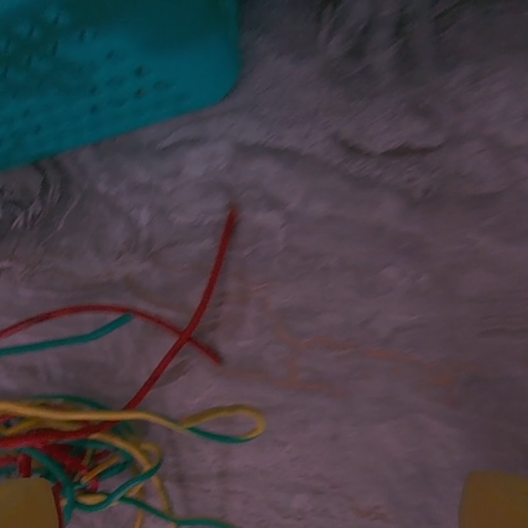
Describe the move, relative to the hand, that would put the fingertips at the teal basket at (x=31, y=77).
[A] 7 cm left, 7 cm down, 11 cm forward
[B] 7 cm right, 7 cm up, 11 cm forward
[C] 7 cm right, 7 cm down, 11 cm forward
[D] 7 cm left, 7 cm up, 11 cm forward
D
